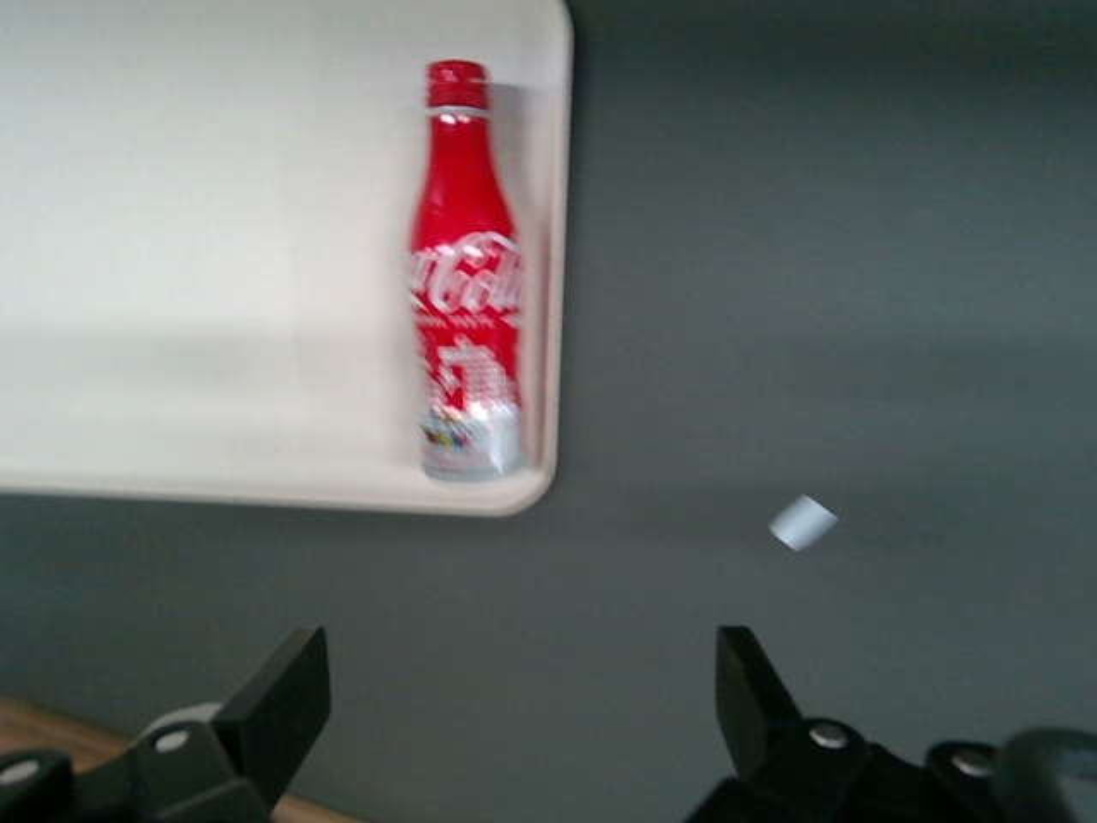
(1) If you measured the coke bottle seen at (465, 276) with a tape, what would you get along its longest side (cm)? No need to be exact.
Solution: 20 cm
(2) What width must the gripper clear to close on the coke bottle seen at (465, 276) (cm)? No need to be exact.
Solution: 5 cm
